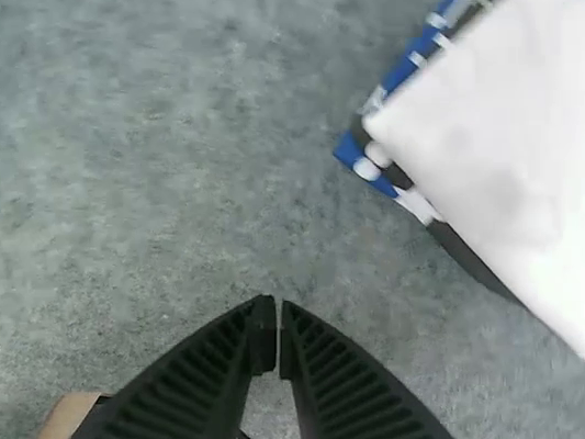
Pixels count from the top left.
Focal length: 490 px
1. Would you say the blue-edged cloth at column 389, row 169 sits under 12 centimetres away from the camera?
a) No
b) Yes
a
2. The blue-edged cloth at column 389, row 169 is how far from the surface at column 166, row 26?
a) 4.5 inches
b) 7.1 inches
a
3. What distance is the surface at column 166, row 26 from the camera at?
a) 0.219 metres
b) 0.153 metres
a
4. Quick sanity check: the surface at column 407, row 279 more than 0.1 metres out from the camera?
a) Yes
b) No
a
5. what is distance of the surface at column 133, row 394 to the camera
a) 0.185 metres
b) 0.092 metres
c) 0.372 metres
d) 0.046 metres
b
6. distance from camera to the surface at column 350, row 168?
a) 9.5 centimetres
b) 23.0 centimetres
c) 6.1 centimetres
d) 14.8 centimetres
b
